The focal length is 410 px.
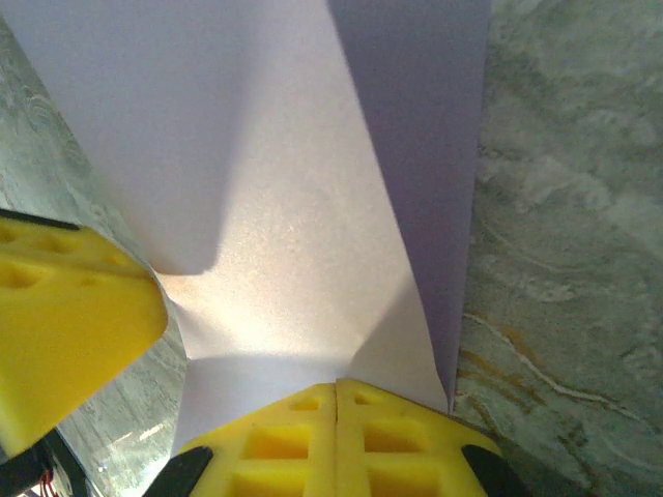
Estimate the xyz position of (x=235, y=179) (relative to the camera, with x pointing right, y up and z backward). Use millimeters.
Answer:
(-25, 18, -102)

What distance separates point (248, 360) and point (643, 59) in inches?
4.28

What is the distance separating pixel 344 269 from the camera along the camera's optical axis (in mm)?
85

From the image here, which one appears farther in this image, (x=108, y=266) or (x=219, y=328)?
(x=219, y=328)

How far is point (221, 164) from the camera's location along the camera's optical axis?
4.13 inches

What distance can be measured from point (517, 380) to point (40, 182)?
252mm

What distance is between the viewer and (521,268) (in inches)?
2.41

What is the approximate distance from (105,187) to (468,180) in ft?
0.489

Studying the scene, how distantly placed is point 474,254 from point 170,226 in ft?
0.333

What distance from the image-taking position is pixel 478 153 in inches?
2.42

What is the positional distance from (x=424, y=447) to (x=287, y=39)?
80mm

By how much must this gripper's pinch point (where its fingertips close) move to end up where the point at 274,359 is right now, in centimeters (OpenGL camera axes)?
(-1.7, 0.5, -1.6)

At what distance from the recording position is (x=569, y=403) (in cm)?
6.1

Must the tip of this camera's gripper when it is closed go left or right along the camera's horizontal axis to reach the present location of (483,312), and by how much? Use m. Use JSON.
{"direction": "right", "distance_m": 0.024}

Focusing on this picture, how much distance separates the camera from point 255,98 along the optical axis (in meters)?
0.090

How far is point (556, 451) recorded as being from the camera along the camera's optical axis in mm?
64

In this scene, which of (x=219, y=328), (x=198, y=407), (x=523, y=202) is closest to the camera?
(x=523, y=202)

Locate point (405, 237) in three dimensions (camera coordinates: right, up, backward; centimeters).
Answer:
(1.3, 0.2, -7.3)

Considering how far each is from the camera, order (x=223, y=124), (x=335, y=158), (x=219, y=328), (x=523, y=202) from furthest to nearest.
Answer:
(x=219, y=328)
(x=223, y=124)
(x=335, y=158)
(x=523, y=202)

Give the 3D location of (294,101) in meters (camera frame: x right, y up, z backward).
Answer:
(-0.008, 0.030, -0.083)

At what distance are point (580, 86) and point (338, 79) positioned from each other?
0.040 m

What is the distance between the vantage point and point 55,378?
0.277ft

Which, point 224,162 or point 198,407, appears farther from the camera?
point 198,407

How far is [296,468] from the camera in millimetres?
58

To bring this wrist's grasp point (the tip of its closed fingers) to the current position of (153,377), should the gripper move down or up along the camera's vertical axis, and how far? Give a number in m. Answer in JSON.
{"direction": "down", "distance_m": 0.020}

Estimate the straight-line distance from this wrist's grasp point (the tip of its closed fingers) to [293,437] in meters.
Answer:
0.023
